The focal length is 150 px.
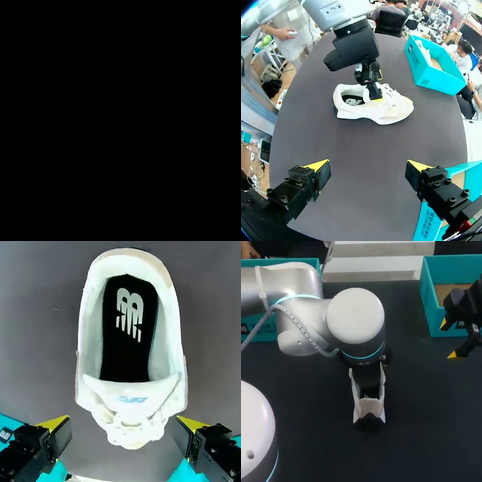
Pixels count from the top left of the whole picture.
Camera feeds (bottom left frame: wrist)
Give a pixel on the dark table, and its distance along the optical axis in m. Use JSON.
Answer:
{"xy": [9, 319], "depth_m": 0.209}

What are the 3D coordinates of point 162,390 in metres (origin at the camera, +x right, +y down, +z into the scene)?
(0.034, 0.024, 0.114)

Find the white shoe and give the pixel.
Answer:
(131, 422)

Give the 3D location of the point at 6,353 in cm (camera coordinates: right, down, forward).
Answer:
(-25.0, -1.9, 24.1)

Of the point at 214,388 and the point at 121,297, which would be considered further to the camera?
the point at 214,388

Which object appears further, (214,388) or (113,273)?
(214,388)

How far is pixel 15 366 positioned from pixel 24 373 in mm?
28

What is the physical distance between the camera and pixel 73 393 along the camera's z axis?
0.26m

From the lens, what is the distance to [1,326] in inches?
8.53

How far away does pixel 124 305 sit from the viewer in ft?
0.48

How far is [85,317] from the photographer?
0.12 meters

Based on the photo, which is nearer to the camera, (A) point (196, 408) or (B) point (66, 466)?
(A) point (196, 408)

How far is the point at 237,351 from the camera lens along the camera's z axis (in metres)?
0.19

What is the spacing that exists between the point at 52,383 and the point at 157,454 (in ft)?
1.02

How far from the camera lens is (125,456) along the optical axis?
1.087 ft

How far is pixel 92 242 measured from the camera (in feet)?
0.49

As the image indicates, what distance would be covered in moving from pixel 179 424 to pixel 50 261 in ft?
0.85

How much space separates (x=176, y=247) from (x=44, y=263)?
197 millimetres

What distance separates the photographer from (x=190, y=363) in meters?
0.21
